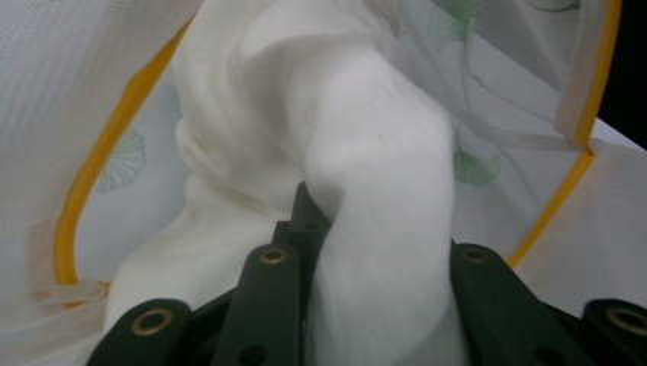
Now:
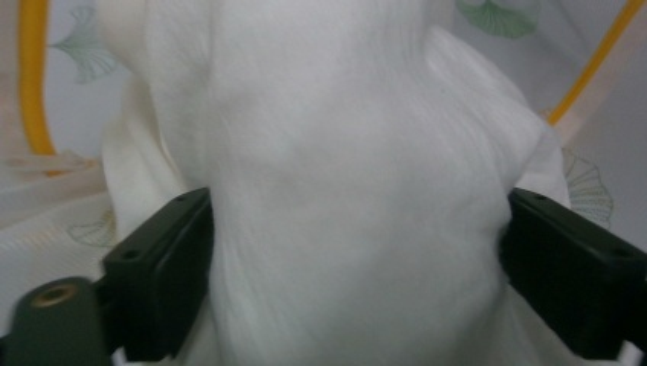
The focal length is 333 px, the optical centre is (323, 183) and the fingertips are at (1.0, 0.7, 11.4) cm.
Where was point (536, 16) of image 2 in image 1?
[496, 167]
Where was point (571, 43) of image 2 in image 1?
[523, 195]
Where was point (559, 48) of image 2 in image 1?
[513, 198]
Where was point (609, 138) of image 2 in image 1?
[552, 285]
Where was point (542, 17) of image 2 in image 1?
[501, 169]
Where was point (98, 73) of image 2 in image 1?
[117, 183]
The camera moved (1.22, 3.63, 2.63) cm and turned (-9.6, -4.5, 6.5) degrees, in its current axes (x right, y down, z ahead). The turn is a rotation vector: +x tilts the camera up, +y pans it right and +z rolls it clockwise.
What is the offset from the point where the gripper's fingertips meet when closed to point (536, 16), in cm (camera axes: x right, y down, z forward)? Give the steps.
Match in image 1: (496, 167)
Lens distortion: small
Corrected for the turn = (496, 167) rotated by (9.6, 4.5, -6.5) degrees = (530, 85)
Shift in y = 85 - 16 = 69 px
Pixels from centre = 85 - 183 = -98 px
Depth = (focal length * move down - pixels from centre * move ahead) / shift = (333 * 3.63 - (-98) * 2.63) / 69 = (1208.79 - (-257.74)) / 69 = 1466.53 / 69 = 21.3 cm
Right of the camera ≈ 13.8 cm
Down from the camera ≈ -10.9 cm
From the fingertips = (right, down, depth) - fingertips = (13.8, -10.9, 21.3) - (1.0, 0.7, 11.4) = (12.8, -11.6, 9.9) cm
Between the fingers? no
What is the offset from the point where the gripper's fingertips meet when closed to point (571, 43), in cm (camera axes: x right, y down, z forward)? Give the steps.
Match in image 1: (523, 195)
Lens distortion: small
Corrected for the turn = (523, 195) rotated by (9.6, 4.5, -6.5) degrees = (560, 112)
Shift in y = 112 - 43 = 69 px
Pixels from centre = 112 - 183 = -71 px
Depth = (focal length * move down - pixels from centre * move ahead) / shift = (333 * 3.63 - (-71) * 2.63) / 69 = (1208.79 - (-186.73)) / 69 = 1395.52 / 69 = 20.2 cm
Right of the camera ≈ 15.2 cm
Down from the camera ≈ -8.7 cm
From the fingertips = (right, down, depth) - fingertips = (15.2, -8.7, 20.2) - (1.0, 0.7, 11.4) = (14.2, -9.4, 8.8) cm
Between the fingers? no
